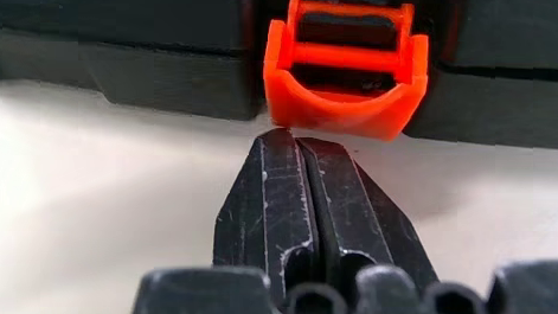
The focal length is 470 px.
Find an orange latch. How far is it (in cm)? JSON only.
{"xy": [337, 107], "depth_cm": 8.0}
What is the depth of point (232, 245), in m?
0.062
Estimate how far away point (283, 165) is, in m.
0.079
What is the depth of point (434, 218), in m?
0.099
